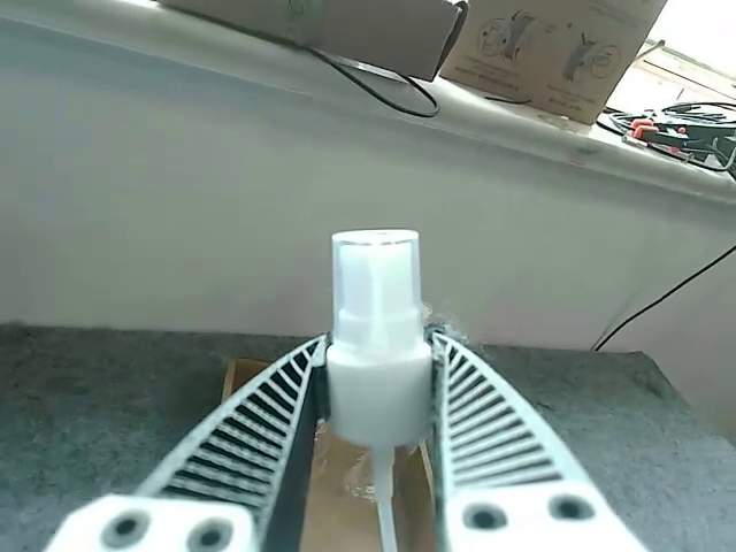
What's the distance to the surface at (112, 48) from the camera position?
Roughly 33.0 cm from the viewpoint.
Give me the difference in range between the surface at (136, 342) and the surface at (435, 89), the first being farther.
7.1 cm.
Range to the surface at (692, 123)?
Roughly 57.1 cm from the viewpoint.
Which of the surface at (575, 515) or the surface at (721, 342) is the shorter distance from the camera?
It's the surface at (575, 515).
need distance the surface at (572, 510) to the surface at (435, 89)
It's about 36.0 cm.
Quick one: depth of the surface at (572, 510)?
That's 7.6 cm.
Distance from the surface at (112, 48) to the surface at (721, 342)?
That's roughly 88.6 cm.
